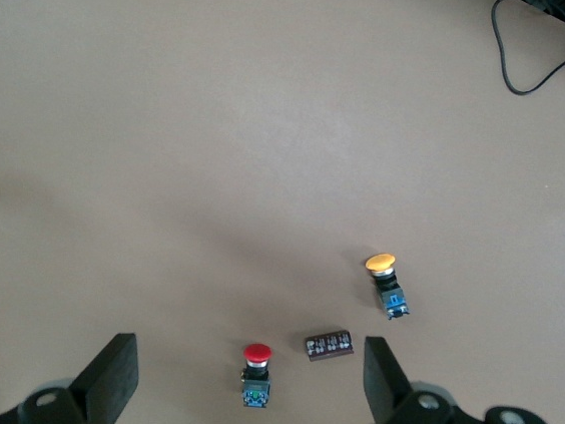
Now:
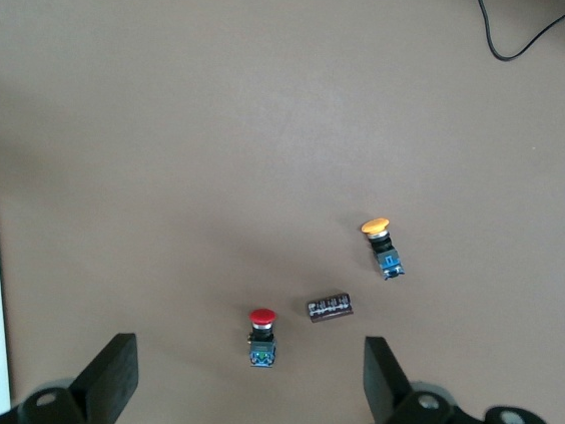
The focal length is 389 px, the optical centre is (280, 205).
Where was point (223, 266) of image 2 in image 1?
[218, 297]
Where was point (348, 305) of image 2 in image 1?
[348, 344]
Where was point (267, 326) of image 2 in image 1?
[263, 364]
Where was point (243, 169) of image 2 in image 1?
[243, 197]
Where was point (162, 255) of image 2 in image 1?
[153, 283]
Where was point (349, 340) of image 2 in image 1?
[348, 380]
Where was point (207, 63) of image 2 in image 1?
[209, 83]
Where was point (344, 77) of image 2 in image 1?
[352, 104]
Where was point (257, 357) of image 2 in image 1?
[251, 396]
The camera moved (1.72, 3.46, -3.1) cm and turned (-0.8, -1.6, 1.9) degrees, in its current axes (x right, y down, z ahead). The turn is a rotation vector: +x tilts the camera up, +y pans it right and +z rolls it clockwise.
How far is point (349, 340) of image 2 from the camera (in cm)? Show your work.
Same point in image 1: (348, 380)
Lens distortion: small
With the camera's turn undone = (348, 380) rotated by (0.8, 1.6, -1.9) degrees = (364, 372)
Shift in y = 372 - 340 = 32 px
Pixels from centre = 372 - 205 = 167 px
Depth = (focal length × move down - pixels from centre × move ahead) / shift = (389 × 3.46 - 167 × (-3.1)) / 32 = (1345.94 - (-517.7)) / 32 = 1863.64 / 32 = 58.2 cm
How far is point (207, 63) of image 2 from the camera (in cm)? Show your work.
Same point in image 1: (209, 83)
Lens distortion: small
With the camera's turn undone = (209, 83) rotated by (0.8, 1.6, -1.9) degrees = (216, 80)
Shift in y = 80 - 63 = 17 px
Pixels from centre = 80 - 205 = -125 px
Depth = (focal length × move down - pixels from centre × move ahead) / shift = (389 × 3.46 - (-125) × (-3.1)) / 17 = (1345.94 - 387.5) / 17 = 958.44 / 17 = 56.4 cm
